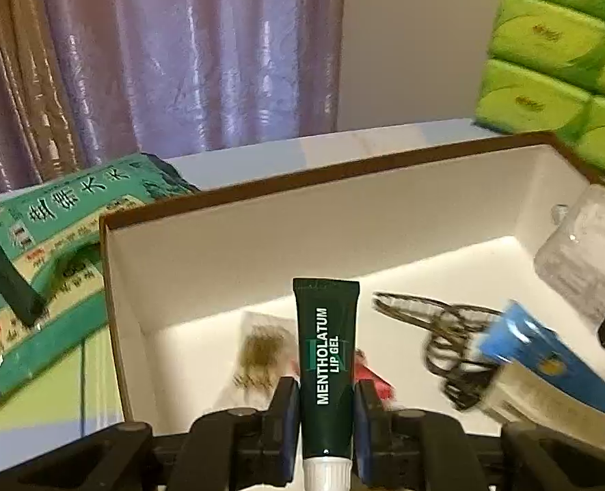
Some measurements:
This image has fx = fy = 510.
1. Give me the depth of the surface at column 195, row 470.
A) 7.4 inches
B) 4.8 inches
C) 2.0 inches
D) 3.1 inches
D
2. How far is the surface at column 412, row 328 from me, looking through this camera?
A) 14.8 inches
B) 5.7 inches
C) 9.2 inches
A
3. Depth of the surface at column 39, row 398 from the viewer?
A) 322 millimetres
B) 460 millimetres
A
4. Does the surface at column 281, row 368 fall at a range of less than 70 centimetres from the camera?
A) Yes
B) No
A
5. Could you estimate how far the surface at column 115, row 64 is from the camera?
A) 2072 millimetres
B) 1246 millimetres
B
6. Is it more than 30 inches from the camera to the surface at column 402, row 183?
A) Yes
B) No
B
